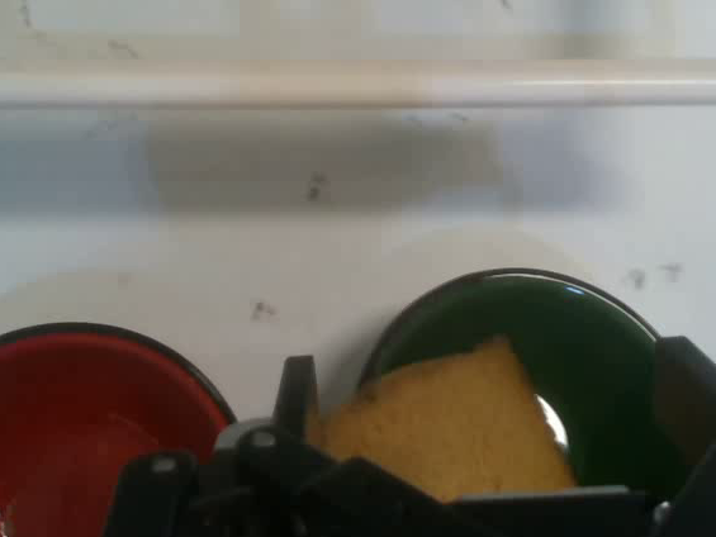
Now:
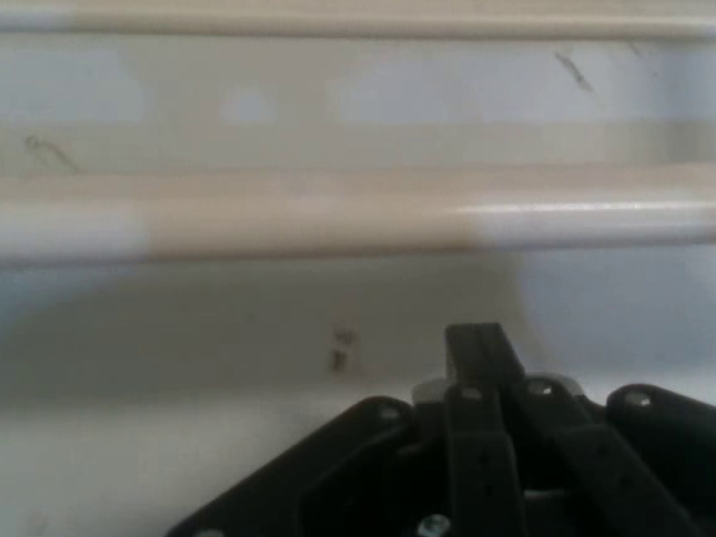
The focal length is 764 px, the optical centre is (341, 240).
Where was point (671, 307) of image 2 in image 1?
[551, 165]
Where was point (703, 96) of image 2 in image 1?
[602, 12]
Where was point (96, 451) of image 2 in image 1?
[158, 242]
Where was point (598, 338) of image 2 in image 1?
[495, 185]
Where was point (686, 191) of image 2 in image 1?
[485, 72]
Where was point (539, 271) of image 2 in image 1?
[459, 139]
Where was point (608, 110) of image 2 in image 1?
[526, 23]
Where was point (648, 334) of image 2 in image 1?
[531, 183]
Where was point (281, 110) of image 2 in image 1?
[284, 22]
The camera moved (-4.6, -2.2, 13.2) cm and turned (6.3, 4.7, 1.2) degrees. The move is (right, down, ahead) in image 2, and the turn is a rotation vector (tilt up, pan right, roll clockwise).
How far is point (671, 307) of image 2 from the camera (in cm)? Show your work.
In image 1: (551, 165)
Lens distortion: small
Without the rotation = (551, 165) rotated by (-6.3, -4.7, -1.2) degrees = (483, 246)
Parallax in x = 483 − 671 = -188 px
Pixels from centre = 483 − 341 = 142 px
Depth = (focal length × move right − pixels from centre × move ahead) ÷ parallax = (764 × (-4.6) − 142 × 13.2) ÷ (-188) = (-3514.4 − 1874.4) ÷ (-188) = -5388.8 ÷ (-188) = 28.7 cm
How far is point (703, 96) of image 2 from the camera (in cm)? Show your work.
In image 1: (602, 12)
Lens distortion: small
Without the rotation = (602, 12) rotated by (-6.3, -4.7, -1.2) degrees = (524, 101)
Parallax in x = 524 − 703 = -179 px
Pixels from centre = 524 − 341 = 183 px
Depth = (focal length × move right − pixels from centre × move ahead) ÷ parallax = (764 × (-4.6) − 183 × 13.2) ÷ (-179) = (-3514.4 − 2415.6) ÷ (-179) = -5930 ÷ (-179) = 33.1 cm
